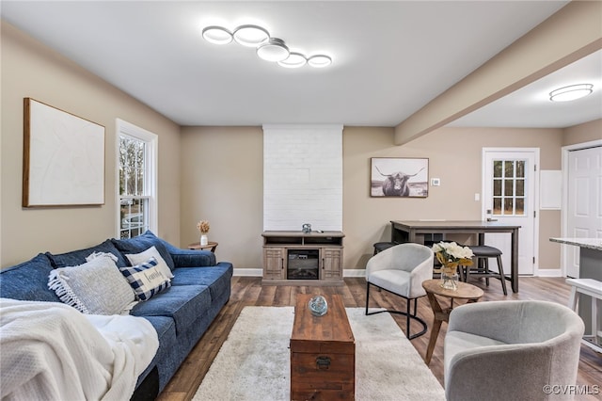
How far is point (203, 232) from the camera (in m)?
4.074
